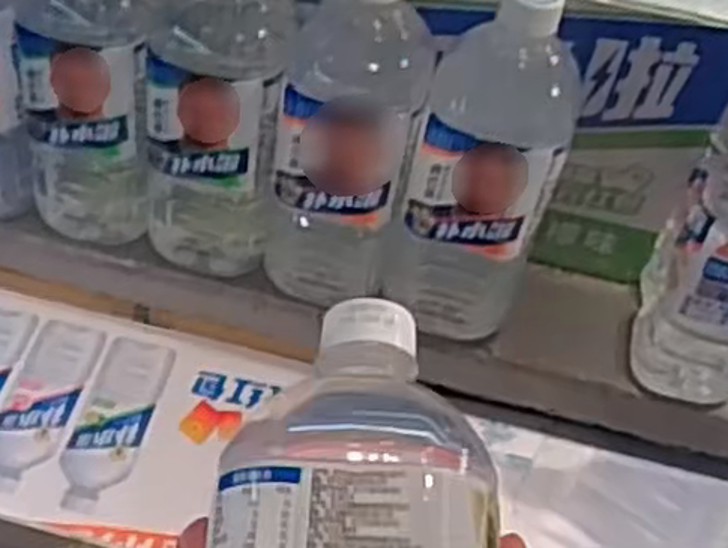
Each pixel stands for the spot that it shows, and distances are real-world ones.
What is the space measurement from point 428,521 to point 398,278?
1.298 ft

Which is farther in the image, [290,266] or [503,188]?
[290,266]

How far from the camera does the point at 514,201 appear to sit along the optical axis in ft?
1.905

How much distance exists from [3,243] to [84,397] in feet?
0.398

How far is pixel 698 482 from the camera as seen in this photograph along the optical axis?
0.708 m

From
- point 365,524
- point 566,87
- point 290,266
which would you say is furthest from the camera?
point 290,266

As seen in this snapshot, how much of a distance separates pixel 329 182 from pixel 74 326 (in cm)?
24.2

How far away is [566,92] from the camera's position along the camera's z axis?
1.829ft

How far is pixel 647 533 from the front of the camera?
665mm

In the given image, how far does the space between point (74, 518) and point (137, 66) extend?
0.275 meters

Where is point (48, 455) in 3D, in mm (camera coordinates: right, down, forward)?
(-204, 117, 642)

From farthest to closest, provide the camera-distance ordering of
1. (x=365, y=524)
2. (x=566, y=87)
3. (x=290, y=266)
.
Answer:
1. (x=290, y=266)
2. (x=566, y=87)
3. (x=365, y=524)

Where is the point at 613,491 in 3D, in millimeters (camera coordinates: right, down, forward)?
(162, 143, 686)

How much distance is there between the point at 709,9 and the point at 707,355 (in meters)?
0.208

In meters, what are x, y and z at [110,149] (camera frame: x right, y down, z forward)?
(-0.156, -0.077, 0.621)

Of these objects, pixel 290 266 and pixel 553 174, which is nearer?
pixel 553 174

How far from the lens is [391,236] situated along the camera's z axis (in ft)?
2.057

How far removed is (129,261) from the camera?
68.0 centimetres

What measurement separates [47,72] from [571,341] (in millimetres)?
370

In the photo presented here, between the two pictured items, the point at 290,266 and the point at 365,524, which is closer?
the point at 365,524

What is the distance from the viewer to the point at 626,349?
2.232 feet

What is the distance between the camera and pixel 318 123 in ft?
1.851

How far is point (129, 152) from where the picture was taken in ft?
2.042
